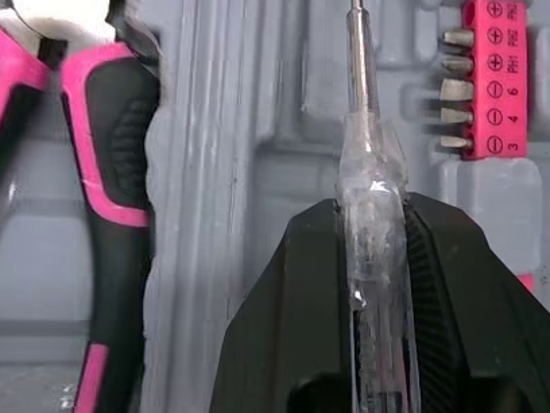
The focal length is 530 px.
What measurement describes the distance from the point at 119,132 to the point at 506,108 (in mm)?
102

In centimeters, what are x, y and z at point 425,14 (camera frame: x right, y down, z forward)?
(4.3, -5.5, 14.4)

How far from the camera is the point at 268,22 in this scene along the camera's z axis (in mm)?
138

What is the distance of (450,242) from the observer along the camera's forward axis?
7.4 cm

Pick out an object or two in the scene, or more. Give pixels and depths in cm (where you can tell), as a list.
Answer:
- pink-handled pliers (65,88): 13.3 cm
- clear-handled screwdriver (364,114)

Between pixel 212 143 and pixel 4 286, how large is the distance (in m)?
0.064

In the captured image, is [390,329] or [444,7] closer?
[390,329]

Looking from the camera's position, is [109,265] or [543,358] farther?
[109,265]

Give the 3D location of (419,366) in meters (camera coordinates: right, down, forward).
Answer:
(0.021, 0.023, 0.077)

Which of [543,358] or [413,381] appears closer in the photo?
[543,358]

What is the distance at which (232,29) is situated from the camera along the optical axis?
135 mm

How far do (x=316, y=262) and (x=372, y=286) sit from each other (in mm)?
15

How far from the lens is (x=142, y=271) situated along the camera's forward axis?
136 millimetres

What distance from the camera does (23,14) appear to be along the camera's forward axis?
0.443 ft

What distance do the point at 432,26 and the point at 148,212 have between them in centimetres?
9.2

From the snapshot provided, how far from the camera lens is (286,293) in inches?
2.69

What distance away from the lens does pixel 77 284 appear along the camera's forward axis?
0.142 metres

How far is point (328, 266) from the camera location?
0.073 m
